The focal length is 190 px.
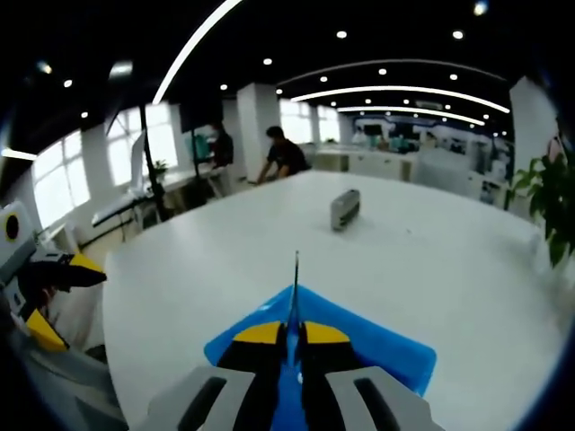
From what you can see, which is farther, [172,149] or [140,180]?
[172,149]

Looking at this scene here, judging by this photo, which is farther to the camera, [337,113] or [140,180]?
[337,113]

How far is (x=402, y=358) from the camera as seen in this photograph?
0.392 ft

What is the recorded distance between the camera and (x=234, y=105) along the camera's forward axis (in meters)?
3.701

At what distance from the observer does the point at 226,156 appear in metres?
2.110

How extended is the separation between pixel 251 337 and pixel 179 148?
4223 mm

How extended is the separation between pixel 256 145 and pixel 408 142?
363.9cm

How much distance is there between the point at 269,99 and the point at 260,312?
4.120m

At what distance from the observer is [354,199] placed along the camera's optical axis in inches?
16.81

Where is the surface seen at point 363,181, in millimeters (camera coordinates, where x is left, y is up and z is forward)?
(-346, 228, 831)

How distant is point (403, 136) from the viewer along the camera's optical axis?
3.941 m

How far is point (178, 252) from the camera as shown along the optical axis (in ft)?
1.276

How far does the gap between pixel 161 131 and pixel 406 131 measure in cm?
577.4

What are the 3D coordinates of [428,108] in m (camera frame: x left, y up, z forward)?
(-3.601, 3.189, 3.193)

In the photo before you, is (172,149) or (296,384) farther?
(172,149)

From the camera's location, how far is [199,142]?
4.877 feet

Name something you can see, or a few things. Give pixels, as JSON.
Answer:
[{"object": "slim metal tweezers", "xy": [295, 293]}]

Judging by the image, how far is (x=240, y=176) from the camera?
166.97 inches
